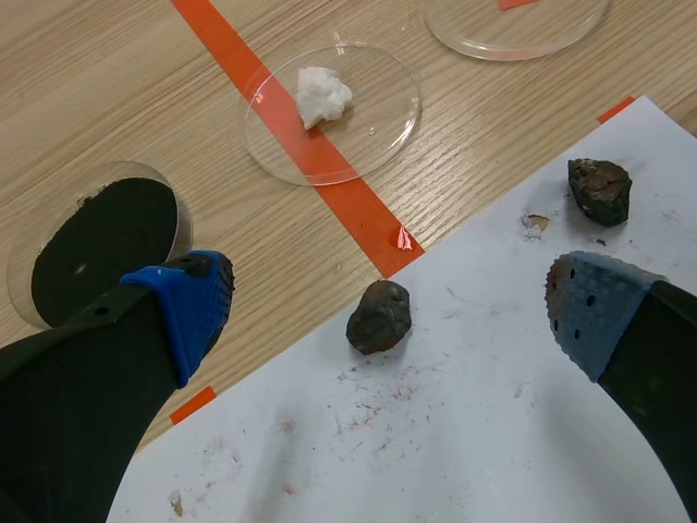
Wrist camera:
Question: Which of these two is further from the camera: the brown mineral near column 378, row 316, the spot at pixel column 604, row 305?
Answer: the brown mineral near column 378, row 316

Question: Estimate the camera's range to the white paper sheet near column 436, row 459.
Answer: 0.145 m

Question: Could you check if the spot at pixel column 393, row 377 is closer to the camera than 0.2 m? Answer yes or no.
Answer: yes

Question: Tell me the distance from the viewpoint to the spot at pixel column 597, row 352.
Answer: 0.095 m

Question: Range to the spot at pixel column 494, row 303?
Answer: 0.162 m

